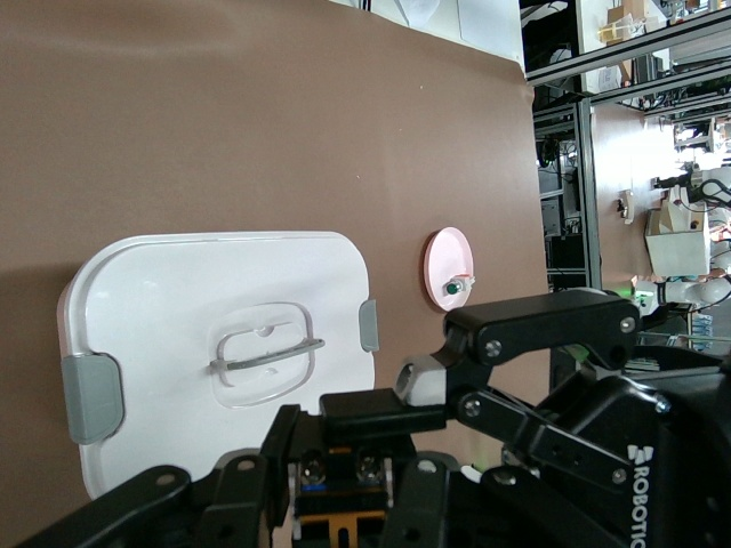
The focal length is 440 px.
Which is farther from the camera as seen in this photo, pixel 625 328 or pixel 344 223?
pixel 344 223

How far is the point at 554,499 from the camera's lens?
10.3cm

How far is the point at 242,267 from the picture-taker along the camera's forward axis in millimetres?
421

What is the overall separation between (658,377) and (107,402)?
349 millimetres

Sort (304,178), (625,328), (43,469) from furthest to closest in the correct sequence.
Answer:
(304,178) > (43,469) > (625,328)

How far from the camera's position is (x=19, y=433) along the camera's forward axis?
413 mm

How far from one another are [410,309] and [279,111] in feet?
1.441

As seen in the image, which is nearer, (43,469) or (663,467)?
(663,467)

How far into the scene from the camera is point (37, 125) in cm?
42.4

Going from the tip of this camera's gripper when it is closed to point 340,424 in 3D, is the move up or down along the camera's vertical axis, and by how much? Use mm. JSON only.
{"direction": "up", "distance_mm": 20}

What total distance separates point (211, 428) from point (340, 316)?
18.6cm

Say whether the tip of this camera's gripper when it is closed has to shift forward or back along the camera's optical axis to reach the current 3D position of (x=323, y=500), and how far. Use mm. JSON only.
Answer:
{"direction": "back", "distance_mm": 44}

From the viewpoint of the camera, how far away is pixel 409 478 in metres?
0.109

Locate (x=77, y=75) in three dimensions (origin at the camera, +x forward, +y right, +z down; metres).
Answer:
(0.450, -0.299, -0.208)

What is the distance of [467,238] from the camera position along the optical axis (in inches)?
41.21

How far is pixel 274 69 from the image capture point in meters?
0.633

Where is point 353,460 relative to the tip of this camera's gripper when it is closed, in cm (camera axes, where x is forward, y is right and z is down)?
(-4.1, 0.6, -1.1)

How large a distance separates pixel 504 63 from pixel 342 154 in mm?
736

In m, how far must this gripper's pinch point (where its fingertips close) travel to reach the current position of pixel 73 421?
0.260

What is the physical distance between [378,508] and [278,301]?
34.8 cm

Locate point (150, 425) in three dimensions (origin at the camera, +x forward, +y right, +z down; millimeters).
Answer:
(353, -176, 118)

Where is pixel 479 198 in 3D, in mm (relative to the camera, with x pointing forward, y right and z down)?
(1087, 270, -199)

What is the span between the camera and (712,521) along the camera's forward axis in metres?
0.129

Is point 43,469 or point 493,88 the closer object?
point 43,469

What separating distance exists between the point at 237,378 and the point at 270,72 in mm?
443

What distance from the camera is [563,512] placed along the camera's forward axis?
0.098 metres

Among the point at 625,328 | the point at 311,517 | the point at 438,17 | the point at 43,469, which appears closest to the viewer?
the point at 311,517
